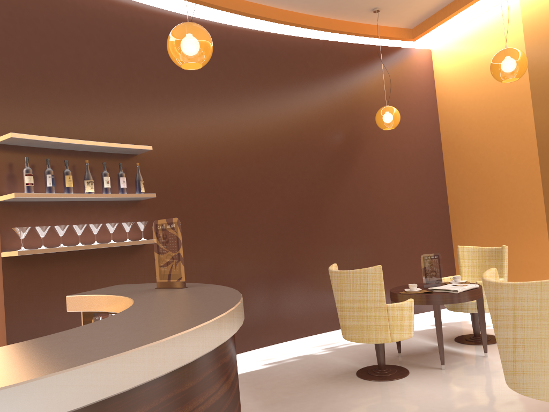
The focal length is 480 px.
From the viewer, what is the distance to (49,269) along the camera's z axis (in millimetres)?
3863

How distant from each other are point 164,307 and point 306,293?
150 inches

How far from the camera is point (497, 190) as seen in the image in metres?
5.96

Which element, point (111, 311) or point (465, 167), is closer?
point (111, 311)

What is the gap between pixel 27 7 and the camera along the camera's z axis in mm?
3946

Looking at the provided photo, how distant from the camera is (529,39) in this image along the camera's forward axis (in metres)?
5.40

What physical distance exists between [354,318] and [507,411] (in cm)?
133

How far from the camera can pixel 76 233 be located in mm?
3950

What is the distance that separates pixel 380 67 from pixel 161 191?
142 inches

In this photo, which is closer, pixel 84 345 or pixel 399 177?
pixel 84 345

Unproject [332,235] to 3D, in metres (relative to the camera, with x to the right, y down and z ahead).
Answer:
(0.73, 0.37, 5.97)

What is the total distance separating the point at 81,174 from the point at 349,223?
10.9ft

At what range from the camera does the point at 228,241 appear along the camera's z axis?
205 inches

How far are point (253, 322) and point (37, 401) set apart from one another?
4.32 m

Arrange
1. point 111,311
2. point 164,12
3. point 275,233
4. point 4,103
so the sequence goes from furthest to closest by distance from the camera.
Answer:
1. point 275,233
2. point 164,12
3. point 4,103
4. point 111,311

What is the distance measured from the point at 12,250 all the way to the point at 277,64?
3.62 metres

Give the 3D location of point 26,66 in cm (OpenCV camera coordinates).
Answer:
(-203, -114, 389)

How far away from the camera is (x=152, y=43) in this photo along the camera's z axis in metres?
4.85

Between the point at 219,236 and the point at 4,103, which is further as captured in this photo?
the point at 219,236

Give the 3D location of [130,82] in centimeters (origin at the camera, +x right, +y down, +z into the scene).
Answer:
(-140, -120, 463)

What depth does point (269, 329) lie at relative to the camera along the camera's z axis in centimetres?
540

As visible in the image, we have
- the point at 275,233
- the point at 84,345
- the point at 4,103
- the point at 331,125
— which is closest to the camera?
the point at 84,345

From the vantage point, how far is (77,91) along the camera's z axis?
4220 millimetres
